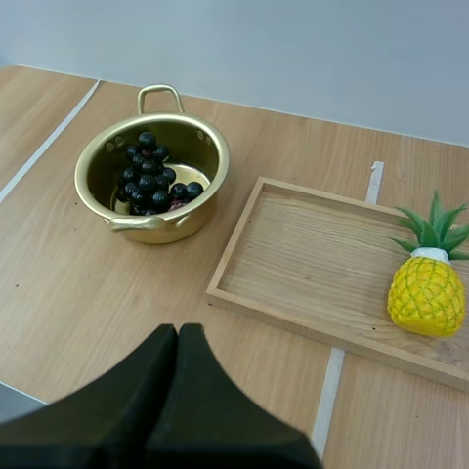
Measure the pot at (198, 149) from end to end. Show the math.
Real size: about 15.9 cm
Opposite edges: (109, 127), (207, 220)
Apparent size = sqrt((207 - 109)^2 + (220 - 127)^2) = 135 px
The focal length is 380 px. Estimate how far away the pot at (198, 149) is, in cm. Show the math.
Depth = focal length * real size / apparent size = 380 * 15.9 / 135 = 44.8 cm
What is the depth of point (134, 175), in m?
0.43
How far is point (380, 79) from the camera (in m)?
0.45
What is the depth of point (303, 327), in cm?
34.3
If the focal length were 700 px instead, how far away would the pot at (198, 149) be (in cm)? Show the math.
Depth = focal length * real size / apparent size = 700 * 15.9 / 135 = 82.4 cm
